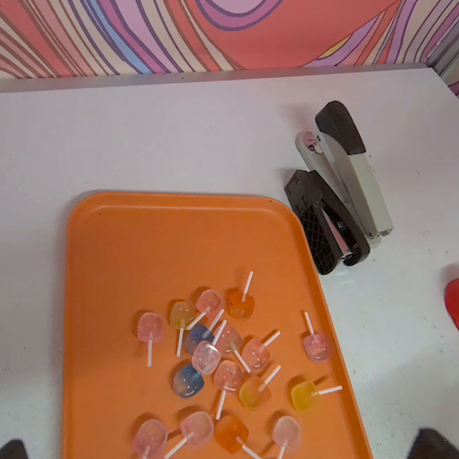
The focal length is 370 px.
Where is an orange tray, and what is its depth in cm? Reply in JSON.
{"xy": [154, 246], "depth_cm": 32.8}
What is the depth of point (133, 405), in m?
0.264
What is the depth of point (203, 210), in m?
0.361
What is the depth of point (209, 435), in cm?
26.7
